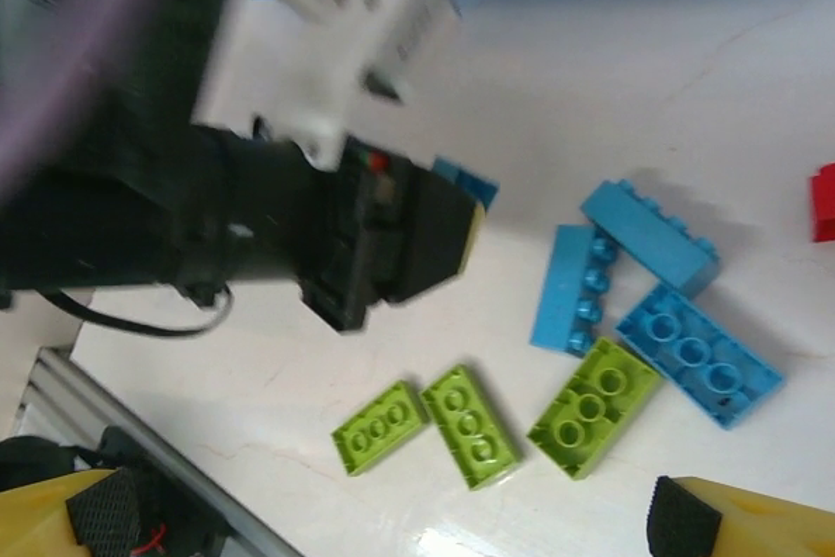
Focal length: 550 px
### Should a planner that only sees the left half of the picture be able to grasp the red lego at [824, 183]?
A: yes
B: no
B: no

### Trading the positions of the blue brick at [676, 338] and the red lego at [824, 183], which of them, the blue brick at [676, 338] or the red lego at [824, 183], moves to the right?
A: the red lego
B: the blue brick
B: the blue brick

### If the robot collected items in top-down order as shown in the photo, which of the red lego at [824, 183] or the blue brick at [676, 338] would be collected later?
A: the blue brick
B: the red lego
A: the blue brick

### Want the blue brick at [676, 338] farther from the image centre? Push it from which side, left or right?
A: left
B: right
A: left

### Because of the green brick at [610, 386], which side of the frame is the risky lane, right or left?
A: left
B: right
B: right

